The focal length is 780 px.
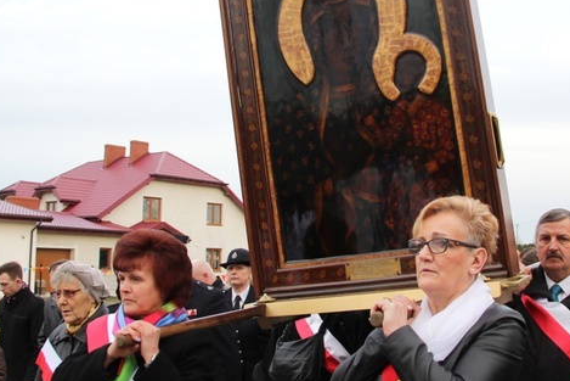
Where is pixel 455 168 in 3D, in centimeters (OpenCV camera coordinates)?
(73, -9, 332)

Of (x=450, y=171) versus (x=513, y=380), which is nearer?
(x=513, y=380)

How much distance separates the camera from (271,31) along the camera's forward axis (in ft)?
12.5

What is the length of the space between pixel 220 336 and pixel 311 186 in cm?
189

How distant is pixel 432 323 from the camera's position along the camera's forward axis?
2.58 metres

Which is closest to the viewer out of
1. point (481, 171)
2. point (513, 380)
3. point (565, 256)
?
point (513, 380)

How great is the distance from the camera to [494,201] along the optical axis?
3215 millimetres

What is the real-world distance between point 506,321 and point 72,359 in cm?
187

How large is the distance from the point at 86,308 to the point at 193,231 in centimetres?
3959

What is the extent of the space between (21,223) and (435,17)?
3435 centimetres

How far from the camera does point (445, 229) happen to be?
2.69 meters

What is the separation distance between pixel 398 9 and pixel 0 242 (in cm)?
3378

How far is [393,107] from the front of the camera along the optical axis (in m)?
3.51

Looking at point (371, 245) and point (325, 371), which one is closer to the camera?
point (371, 245)

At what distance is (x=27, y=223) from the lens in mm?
35456

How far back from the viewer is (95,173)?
153 ft

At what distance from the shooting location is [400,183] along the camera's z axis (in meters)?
3.52

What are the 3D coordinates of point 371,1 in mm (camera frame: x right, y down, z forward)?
(392, -856, 3501)

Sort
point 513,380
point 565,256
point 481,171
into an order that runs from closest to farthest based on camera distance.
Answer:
point 513,380
point 481,171
point 565,256

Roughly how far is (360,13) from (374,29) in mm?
108

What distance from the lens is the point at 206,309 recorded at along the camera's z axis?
6.20m

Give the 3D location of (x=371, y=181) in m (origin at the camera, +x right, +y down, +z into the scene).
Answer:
(0.40, -0.04, 3.60)

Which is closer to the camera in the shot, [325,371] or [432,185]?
[432,185]
